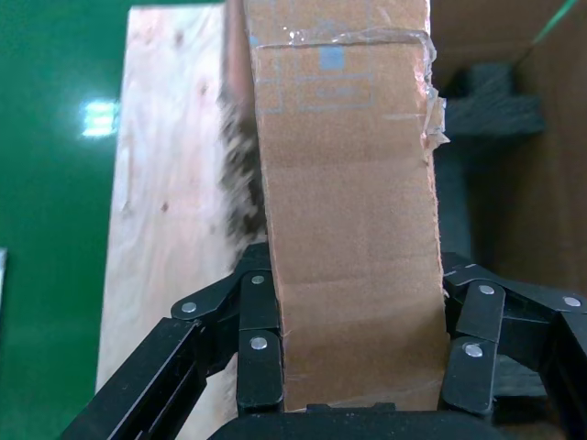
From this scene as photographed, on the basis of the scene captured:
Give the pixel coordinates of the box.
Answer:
[344,183]

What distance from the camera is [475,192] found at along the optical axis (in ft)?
1.502

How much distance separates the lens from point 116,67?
49.2cm

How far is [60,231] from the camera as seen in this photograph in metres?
0.487

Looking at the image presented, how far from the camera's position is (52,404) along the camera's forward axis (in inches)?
18.80

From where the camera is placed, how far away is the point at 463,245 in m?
0.458

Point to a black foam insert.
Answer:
(492, 104)

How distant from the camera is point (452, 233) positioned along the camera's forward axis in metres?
0.460

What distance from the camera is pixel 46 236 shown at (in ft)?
1.603
